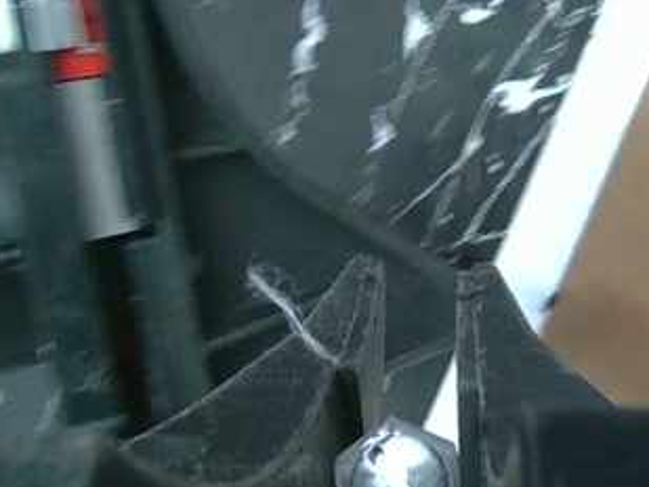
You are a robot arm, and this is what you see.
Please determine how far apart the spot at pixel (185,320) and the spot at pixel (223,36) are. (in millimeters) 164 millimeters
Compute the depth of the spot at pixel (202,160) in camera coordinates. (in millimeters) 187 millimeters
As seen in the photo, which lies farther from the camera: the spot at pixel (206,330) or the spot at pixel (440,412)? the spot at pixel (440,412)
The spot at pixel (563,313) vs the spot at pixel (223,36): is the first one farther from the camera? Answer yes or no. no
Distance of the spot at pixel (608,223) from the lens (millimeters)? 223 millimeters
